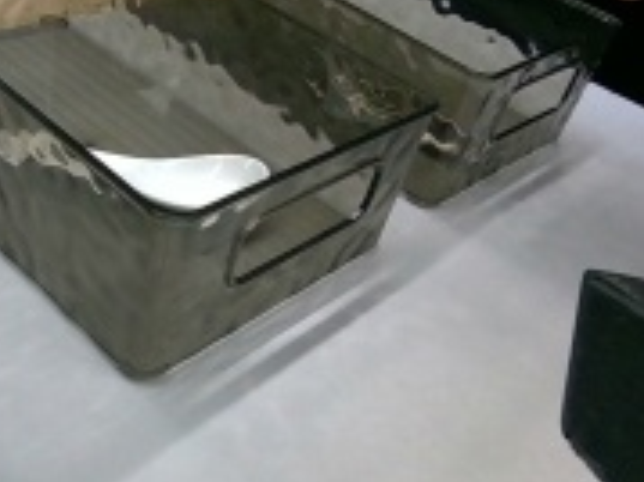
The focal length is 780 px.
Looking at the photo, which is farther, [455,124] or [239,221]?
[455,124]

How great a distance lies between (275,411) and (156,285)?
68 mm

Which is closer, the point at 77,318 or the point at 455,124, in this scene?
the point at 77,318

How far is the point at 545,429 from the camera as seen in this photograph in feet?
1.010

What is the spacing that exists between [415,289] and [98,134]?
0.170 m

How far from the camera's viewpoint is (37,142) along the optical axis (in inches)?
9.92

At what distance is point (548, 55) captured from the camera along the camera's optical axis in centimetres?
40.5

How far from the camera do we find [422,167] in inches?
15.74

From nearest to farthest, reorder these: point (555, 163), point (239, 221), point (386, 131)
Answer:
point (239, 221) → point (386, 131) → point (555, 163)

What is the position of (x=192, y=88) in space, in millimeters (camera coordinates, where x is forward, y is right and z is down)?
(417, -71, -82)

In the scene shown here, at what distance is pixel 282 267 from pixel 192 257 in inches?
2.43

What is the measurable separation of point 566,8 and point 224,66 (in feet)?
0.700

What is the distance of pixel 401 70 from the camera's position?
382 millimetres

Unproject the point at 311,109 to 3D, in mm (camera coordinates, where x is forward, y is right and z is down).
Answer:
(372, -6, -62)

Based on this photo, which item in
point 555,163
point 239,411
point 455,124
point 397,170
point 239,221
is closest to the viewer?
point 239,221

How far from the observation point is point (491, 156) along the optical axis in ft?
1.398

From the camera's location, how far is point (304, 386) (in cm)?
29.1

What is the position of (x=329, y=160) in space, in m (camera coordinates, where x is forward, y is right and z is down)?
(0.273, 0.001, -0.028)

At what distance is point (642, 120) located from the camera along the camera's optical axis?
1.861 feet

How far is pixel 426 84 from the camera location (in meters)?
0.377

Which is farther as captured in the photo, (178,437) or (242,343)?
(242,343)

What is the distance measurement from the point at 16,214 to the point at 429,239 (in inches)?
7.76
